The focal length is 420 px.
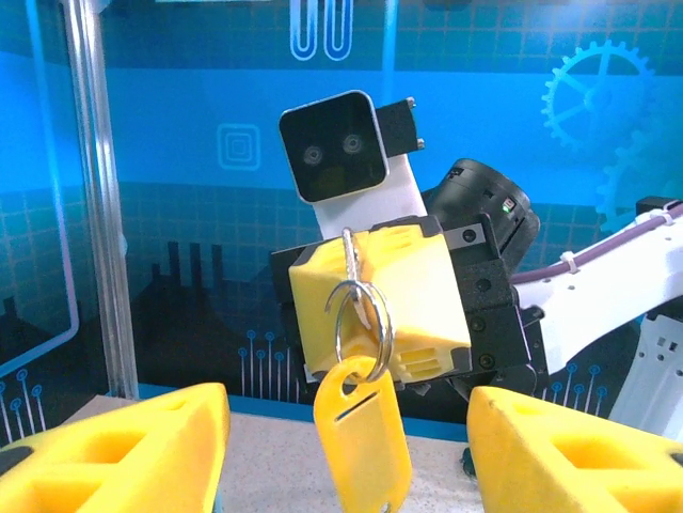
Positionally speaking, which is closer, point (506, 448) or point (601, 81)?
point (506, 448)

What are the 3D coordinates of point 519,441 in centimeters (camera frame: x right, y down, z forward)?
(2.9, 3.1, 6.8)

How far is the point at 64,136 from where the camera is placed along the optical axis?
0.674 meters

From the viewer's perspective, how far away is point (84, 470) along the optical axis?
0.059 metres

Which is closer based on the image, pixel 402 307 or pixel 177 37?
pixel 402 307

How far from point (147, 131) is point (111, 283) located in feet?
0.949

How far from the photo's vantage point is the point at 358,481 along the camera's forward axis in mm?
90

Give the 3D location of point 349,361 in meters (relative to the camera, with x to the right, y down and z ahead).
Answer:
(0.002, 0.023, 0.092)

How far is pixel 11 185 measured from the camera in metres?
0.593

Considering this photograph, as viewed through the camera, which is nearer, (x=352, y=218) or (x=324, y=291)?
(x=324, y=291)

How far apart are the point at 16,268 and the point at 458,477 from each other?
2.406 ft

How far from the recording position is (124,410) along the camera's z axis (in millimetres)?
77

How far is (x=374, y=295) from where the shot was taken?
9.8cm

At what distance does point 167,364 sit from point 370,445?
850 millimetres

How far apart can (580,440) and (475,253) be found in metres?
0.120

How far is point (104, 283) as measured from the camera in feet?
2.527

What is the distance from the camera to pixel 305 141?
7.09 inches

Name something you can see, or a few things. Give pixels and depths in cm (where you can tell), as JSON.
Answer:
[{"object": "keyring", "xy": [361, 424]}, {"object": "key", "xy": [352, 263], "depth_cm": 11.3}]
